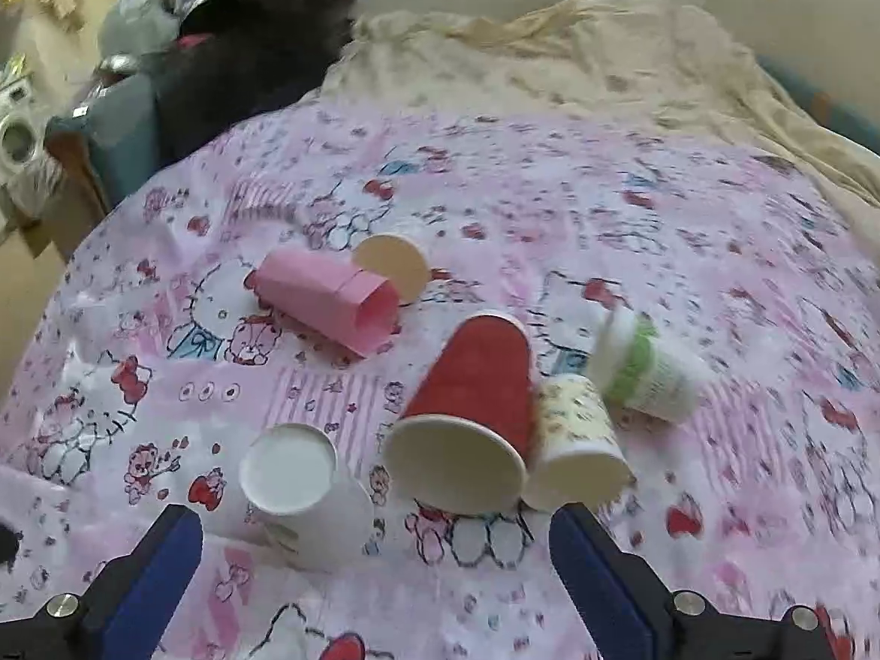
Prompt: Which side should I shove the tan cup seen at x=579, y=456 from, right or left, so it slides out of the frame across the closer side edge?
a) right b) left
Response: b)

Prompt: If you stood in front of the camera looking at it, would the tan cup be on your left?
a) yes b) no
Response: a)

